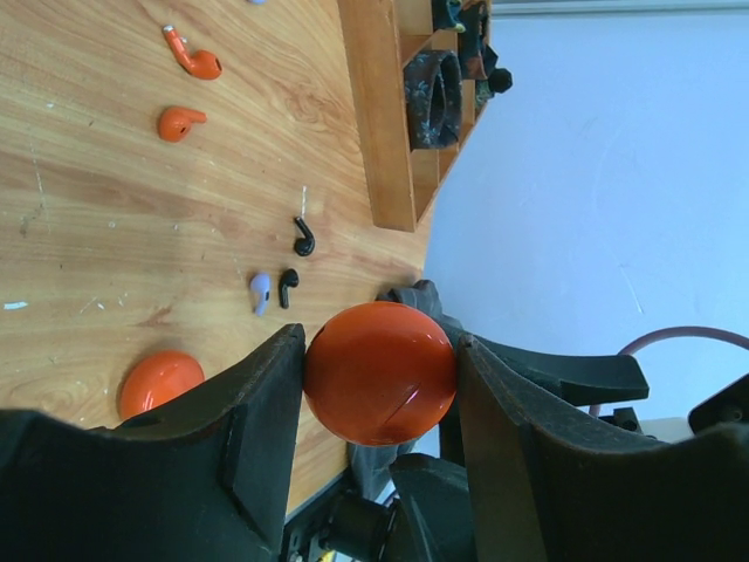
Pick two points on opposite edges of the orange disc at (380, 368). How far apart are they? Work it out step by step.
Physical size ~ 4.4 cm
Edges: (380, 302), (380, 445)
Apparent size = 445 - 302 = 143 px
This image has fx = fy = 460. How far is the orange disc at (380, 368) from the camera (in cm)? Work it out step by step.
Depth = focal length * physical size / apparent size = 460 * 4.4 / 143 = 14.2 cm
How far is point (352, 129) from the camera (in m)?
0.43
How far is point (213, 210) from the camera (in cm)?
28.1
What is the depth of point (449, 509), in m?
0.15
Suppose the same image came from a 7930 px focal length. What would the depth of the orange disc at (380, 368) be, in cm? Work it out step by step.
Depth = focal length * physical size / apparent size = 7930 * 4.4 / 143 = 244.0 cm
